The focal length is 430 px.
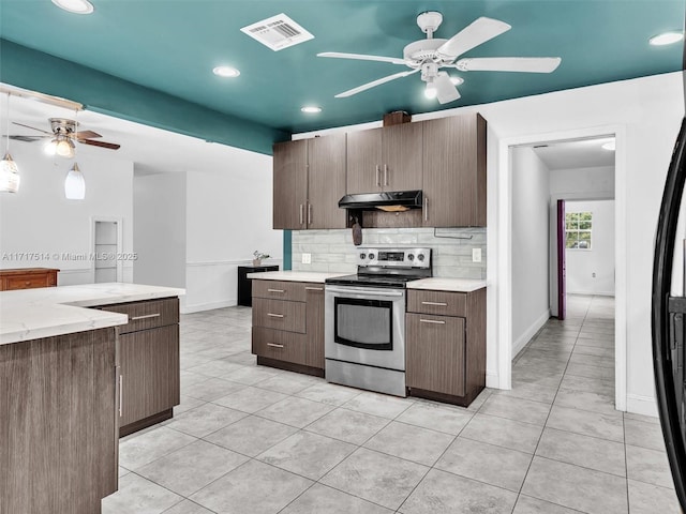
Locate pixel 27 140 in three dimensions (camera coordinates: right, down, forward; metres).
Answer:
(-3.45, -1.27, 4.72)

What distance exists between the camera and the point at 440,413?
3051 millimetres

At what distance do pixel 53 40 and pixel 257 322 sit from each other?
2.66 metres

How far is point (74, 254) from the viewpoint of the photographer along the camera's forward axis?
629cm

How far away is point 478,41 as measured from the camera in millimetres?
1944

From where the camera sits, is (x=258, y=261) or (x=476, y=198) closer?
(x=476, y=198)

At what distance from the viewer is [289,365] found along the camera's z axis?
159 inches

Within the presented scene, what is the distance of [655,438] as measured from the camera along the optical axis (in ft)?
8.70

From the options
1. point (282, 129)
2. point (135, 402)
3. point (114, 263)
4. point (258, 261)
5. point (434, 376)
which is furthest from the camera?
point (258, 261)

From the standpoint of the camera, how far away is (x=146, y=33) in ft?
8.14

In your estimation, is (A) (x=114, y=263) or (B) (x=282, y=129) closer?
(B) (x=282, y=129)

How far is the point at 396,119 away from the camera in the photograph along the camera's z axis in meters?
3.79

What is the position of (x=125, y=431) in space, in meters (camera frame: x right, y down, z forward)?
(-1.34, 1.07, 2.66)

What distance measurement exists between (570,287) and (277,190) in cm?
857

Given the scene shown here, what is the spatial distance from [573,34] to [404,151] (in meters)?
1.49

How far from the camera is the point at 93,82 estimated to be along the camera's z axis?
3.02 m

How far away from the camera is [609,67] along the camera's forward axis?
2893mm

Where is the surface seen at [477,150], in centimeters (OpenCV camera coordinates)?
(105, -83, 337)

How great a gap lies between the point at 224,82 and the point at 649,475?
3623 mm

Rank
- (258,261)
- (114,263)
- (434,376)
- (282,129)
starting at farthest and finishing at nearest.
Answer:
(258,261), (114,263), (282,129), (434,376)

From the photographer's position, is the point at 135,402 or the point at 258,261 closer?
the point at 135,402

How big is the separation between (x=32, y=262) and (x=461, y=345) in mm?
5726

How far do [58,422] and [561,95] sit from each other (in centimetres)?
376
